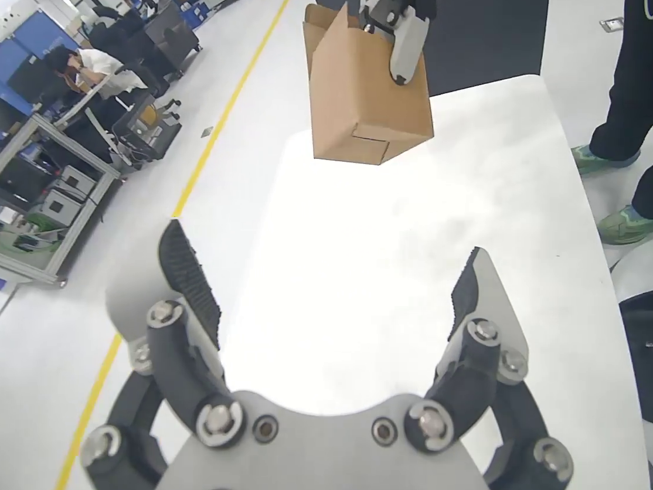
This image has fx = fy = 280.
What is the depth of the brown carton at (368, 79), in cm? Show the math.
Actual span ~ 10.9 cm
Endpoints: (364, 32), (375, 163)
Span in pixels = sqrt((375 - 364)**2 + (163 - 32)**2) = 131 px
Distance from the camera = focal length * actual span / span in pixels = 280 * 10.9 / 131 = 23.3 cm
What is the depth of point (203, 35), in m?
4.665
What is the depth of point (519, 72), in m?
1.033
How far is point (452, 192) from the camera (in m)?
0.488
